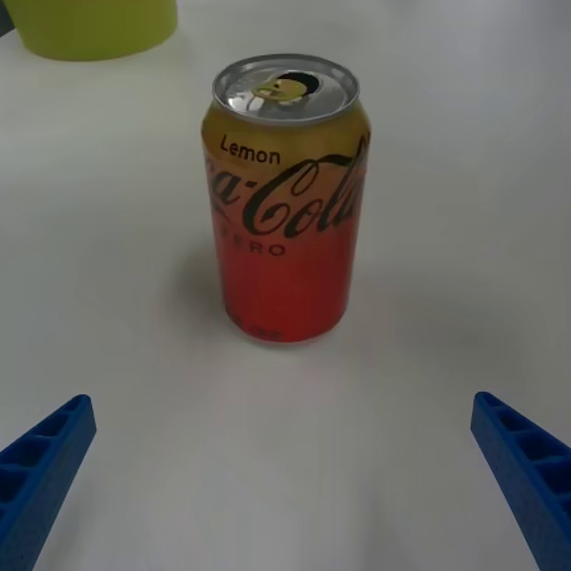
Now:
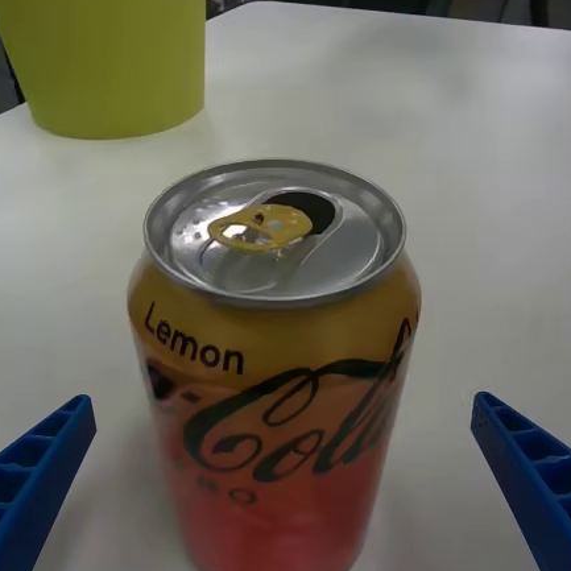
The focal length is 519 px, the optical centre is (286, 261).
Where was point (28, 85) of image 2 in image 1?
[21, 16]
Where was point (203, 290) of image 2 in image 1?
[255, 119]
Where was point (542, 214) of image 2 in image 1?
[470, 99]
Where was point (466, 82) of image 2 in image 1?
out of view
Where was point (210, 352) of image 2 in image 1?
[261, 154]
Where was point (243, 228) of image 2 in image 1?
[268, 91]
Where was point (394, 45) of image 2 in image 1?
out of view
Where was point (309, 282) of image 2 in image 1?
[310, 114]
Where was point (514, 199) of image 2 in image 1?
[449, 89]
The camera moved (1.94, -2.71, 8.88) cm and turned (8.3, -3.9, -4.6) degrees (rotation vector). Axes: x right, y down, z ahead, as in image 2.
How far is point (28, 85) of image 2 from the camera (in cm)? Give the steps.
Same point in image 1: (21, 16)
Lens distortion: small
Corrected for the turn = (21, 16) rotated by (-8.3, 3.9, 4.6) degrees = (93, 91)
Parallax in x = 93 - 28 = 65 px
Pixels from centre = 93 - 286 = -193 px
Depth = (focal length * move right - pixels from centre * move ahead) / parallax = (519 * 1.94 - (-193) * 8.88) / 65 = (1006.86 - (-1713.84)) / 65 = 2720.7 / 65 = 41.9 cm
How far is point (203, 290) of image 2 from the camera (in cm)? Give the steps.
Same point in image 1: (255, 119)
Lens distortion: small
Corrected for the turn = (255, 119) rotated by (-8.3, 3.9, 4.6) degrees = (299, 197)
Parallax in x = 299 - 203 = 96 px
Pixels from centre = 299 - 286 = 13 px
Depth = (focal length * move right - pixels from centre * move ahead) / parallax = (519 * 1.94 - 13 * 8.88) / 96 = (1006.86 - 115.44) / 96 = 891.42 / 96 = 9.3 cm
